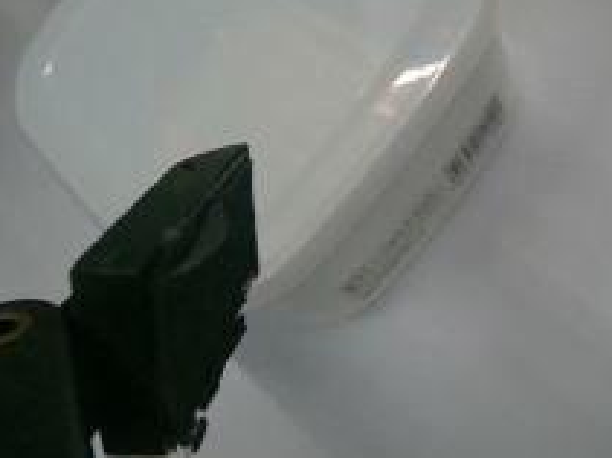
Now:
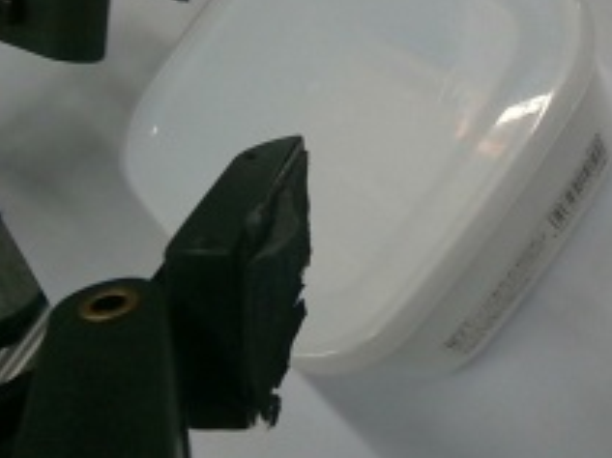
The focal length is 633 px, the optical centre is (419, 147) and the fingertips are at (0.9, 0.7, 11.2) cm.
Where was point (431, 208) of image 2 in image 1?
[331, 157]
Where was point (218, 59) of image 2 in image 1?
[121, 0]
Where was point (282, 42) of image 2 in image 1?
out of view
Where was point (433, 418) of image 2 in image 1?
[330, 362]
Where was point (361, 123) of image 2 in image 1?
[265, 73]
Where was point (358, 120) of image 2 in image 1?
[262, 70]
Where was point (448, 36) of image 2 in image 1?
out of view
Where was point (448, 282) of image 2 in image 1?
[346, 225]
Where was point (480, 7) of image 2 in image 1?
out of view
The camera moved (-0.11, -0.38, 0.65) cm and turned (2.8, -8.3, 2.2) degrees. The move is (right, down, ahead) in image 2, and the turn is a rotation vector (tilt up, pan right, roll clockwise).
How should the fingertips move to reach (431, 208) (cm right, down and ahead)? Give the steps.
In image 1: (331, 157)
Lens distortion: small
Without the rotation = (331, 157) rotated by (-2.8, 8.3, -2.2) degrees = (424, 189)
Parallax in y = 189 - 208 = -19 px
Pixels from centre = 189 - 147 = 42 px
Depth = (focal length * move down - pixels from centre * move ahead) / parallax = (633 * (-0.38) - 42 * 0.65) / (-19) = (-240.54 - 27.3) / (-19) = -267.84 / (-19) = 14.1 cm
Right of the camera = (x - centre x) * depth / focal length = (431 - 419) * 14.1 / 633 = 0.3 cm
Down from the camera = (y - centre y) * depth / focal length = (208 - 147) * 14.1 / 633 = 1.4 cm
From the fingertips = (right, down, depth) - fingertips = (0.3, 1.4, 14.1) - (0.9, 0.7, 11.2) = (-0.6, 0.7, 2.9) cm
Would the fingertips close on that exact spot? no
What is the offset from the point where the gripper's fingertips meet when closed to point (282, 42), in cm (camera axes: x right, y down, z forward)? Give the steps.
In image 1: out of view, so can't triangulate
Depth: about 18.1 cm
Right of the camera = (x - centre x) * depth / focal length = (282 - 419) * 18.1 / 633 = -3.9 cm
Down from the camera = (y - centre y) * depth / focal length = (42 - 147) * 18.1 / 633 = -3.0 cm
From the fingertips = (right, down, depth) - fingertips = (-3.9, -3.0, 18.1) - (0.9, 0.7, 11.2) = (-4.8, -3.7, 6.9) cm
Would the fingertips close on that exact spot? no
